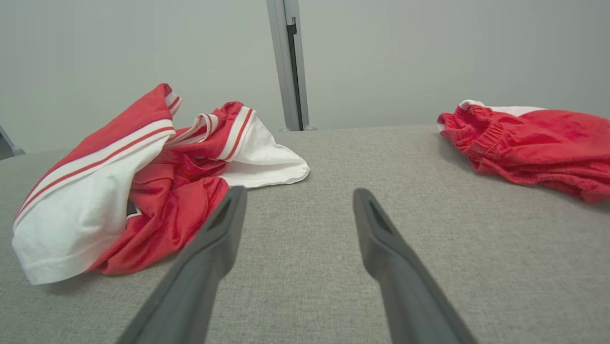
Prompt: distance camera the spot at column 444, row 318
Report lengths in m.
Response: 0.060

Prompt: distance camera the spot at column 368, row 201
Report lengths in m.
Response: 0.097

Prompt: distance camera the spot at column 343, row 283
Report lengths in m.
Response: 0.185

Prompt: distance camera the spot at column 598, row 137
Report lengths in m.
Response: 0.256

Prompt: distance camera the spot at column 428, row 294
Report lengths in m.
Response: 0.065

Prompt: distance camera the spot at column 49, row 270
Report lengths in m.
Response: 0.185

